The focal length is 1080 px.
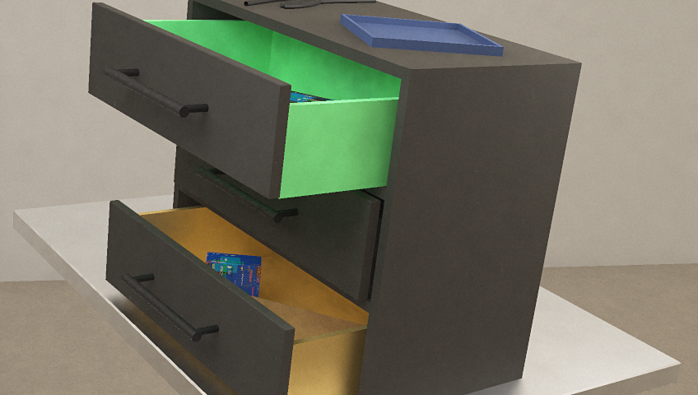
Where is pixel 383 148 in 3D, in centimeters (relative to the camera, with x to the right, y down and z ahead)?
(3.3, -4.7, 104.7)

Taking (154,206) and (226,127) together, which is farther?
(154,206)

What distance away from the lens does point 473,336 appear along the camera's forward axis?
3.912 feet

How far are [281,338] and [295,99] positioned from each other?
0.906 ft

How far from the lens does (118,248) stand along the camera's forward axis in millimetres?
1322

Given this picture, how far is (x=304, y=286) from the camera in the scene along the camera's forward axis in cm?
141.3

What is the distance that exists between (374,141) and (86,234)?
0.64 metres

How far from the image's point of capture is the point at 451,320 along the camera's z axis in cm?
116.1

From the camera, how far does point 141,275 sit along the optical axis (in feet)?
4.09

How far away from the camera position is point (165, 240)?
4.017 ft

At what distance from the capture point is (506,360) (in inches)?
48.92

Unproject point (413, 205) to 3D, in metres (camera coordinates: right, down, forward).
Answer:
(0.064, 0.008, 1.069)

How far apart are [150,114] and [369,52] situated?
0.25 meters

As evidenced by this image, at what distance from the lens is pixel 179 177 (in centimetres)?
136.1

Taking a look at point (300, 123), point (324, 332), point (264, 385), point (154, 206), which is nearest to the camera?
point (300, 123)

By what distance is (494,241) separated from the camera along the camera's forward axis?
3.810 ft

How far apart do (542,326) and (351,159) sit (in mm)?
512

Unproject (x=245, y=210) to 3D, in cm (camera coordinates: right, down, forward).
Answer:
(-11.9, 1.5, 124.4)

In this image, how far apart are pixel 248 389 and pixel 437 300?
0.711 feet

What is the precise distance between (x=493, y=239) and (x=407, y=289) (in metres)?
0.12

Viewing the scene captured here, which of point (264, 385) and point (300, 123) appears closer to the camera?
point (300, 123)

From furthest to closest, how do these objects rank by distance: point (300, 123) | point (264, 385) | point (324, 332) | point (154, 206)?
1. point (154, 206)
2. point (324, 332)
3. point (264, 385)
4. point (300, 123)
